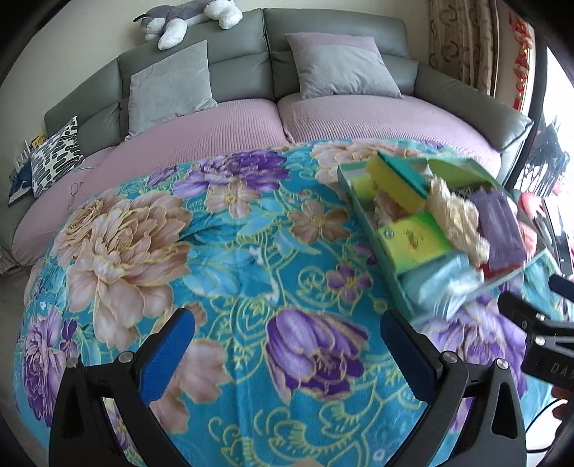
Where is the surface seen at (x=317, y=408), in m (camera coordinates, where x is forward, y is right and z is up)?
(0.143, 0.026, -0.130)

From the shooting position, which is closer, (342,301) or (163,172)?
(342,301)

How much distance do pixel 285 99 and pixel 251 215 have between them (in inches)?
29.33

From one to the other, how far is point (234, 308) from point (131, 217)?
26.4cm

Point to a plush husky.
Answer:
[187, 18]

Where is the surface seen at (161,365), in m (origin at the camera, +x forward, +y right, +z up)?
(0.070, -0.051, -0.048)

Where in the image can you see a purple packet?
(498,223)

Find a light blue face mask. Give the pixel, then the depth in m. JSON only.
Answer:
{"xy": [437, 283], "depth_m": 0.159}

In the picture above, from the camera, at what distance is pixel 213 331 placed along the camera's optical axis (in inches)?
7.59

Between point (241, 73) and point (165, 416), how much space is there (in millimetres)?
1065

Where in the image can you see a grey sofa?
(335,20)

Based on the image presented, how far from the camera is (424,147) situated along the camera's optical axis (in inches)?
14.80

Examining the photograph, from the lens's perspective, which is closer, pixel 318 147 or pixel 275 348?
pixel 275 348

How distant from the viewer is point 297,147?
0.392 m

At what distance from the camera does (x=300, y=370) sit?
0.547 ft

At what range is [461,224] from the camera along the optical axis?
0.506 feet

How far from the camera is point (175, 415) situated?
0.137 metres

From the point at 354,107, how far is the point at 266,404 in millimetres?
709

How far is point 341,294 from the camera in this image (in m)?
0.206

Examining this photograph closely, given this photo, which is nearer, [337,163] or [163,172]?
[337,163]

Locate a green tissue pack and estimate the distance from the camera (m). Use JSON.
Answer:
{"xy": [412, 240], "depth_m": 0.179}

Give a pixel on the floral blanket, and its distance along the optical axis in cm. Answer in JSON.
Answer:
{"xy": [229, 230], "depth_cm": 27.1}

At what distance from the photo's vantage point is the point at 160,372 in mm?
68
